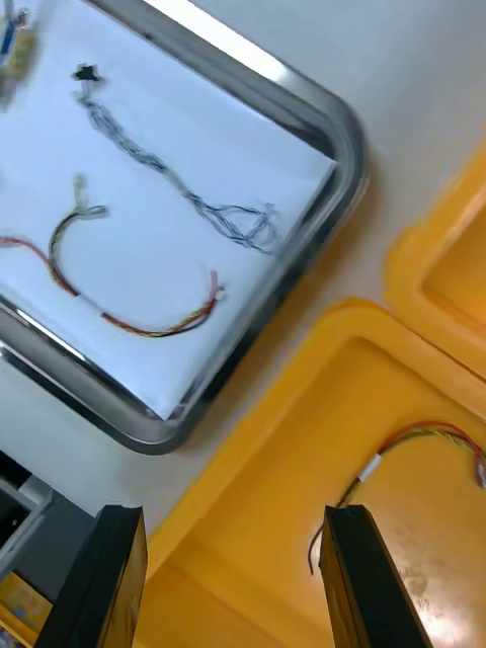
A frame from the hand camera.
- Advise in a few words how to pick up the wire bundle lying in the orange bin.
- Grip gently around the wires
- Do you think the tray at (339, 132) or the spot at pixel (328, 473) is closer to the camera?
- the tray at (339, 132)
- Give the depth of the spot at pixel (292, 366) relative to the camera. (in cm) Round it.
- approximately 21cm
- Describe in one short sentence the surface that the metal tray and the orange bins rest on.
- They rest on a plain, light grey surface.
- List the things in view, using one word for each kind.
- Tray, bins, wires, paper, gripper
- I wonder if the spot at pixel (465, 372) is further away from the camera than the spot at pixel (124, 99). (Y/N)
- N
